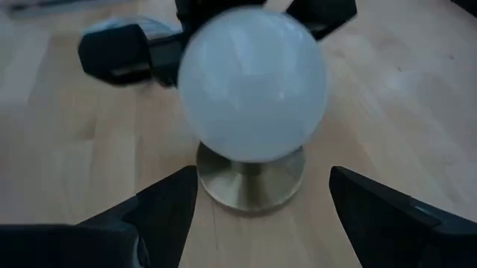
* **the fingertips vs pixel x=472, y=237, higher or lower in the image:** higher
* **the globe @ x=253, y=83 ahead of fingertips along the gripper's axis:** 0.018 m
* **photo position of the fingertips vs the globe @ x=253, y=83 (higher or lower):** lower
